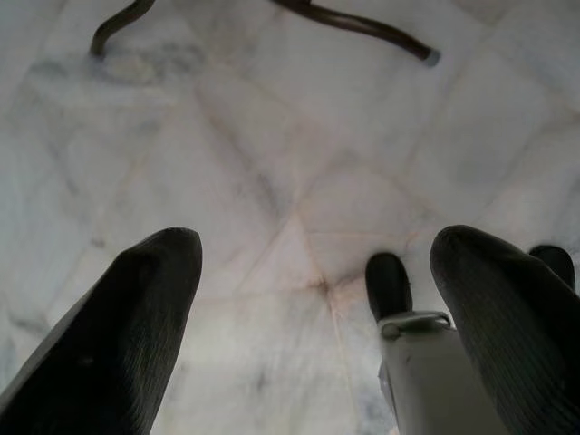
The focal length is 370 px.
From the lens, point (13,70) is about 0.841 m away.
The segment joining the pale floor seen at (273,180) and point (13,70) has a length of 0.683 m.
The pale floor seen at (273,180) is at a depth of 0.680 m.
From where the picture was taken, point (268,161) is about 0.681 m away.
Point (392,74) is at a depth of 0.639 m.
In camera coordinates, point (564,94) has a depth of 0.598 m.
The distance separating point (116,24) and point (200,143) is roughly 0.250 m.
